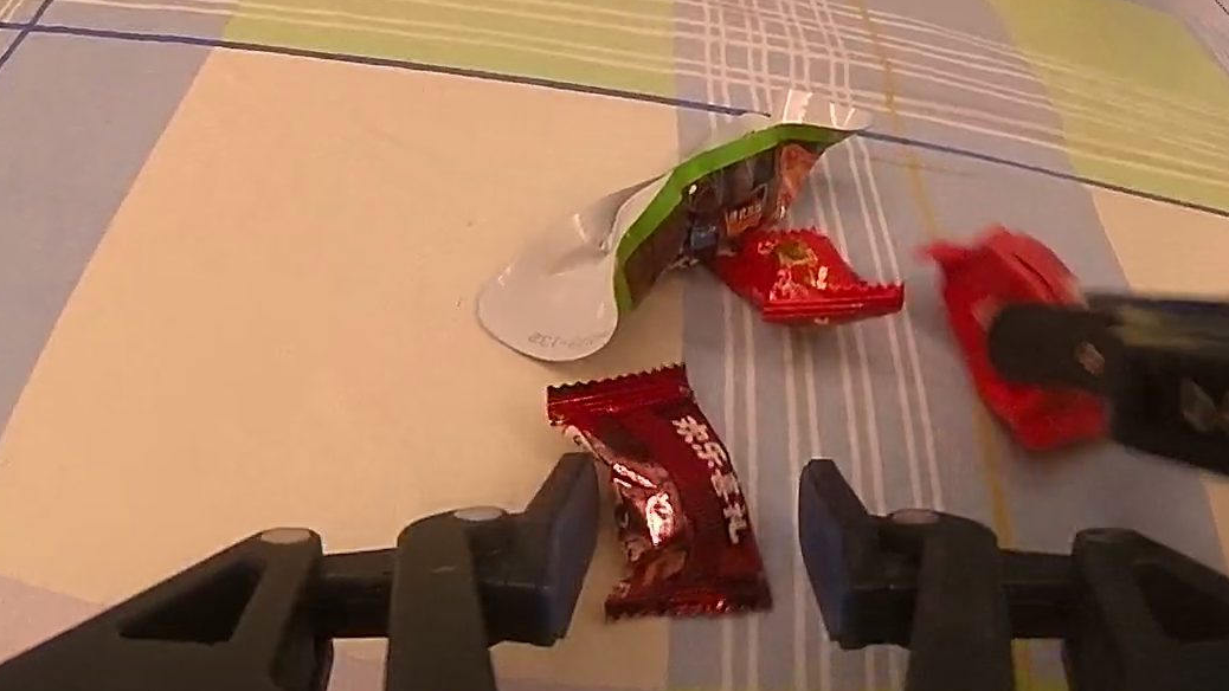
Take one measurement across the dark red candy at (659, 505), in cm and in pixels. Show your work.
Physical size ~ 4.9 cm
Endpoints: (622, 375), (692, 616)
Size in pixels = sqrt((692 - 622)**2 + (616 - 375)**2) = 251 px
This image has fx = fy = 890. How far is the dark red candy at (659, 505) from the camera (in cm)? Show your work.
Distance from the camera = focal length * physical size / size in pixels = 890 * 4.9 / 251 = 17.4 cm
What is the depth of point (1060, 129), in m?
0.318
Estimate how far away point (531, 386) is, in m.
0.190
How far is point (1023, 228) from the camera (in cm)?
27.0
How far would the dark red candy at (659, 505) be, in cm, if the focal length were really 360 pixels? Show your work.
Distance from the camera = focal length * physical size / size in pixels = 360 * 4.9 / 251 = 7.0 cm
